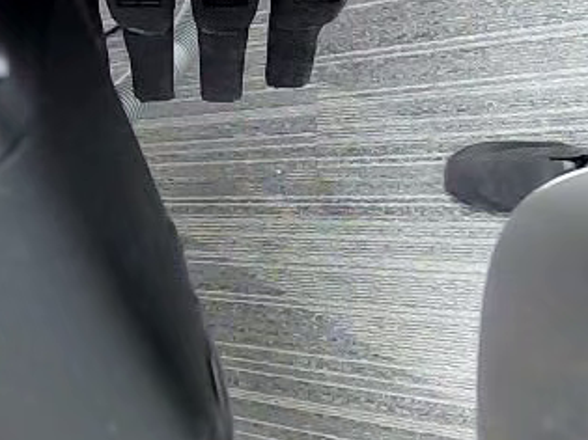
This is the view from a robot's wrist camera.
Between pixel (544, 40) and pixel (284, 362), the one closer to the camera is pixel (544, 40).
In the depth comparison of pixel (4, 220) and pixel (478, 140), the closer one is pixel (4, 220).
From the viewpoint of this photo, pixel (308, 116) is 64.0 cm away.
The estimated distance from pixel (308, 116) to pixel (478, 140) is 17.1 cm.
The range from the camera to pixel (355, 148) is 62.8 cm.
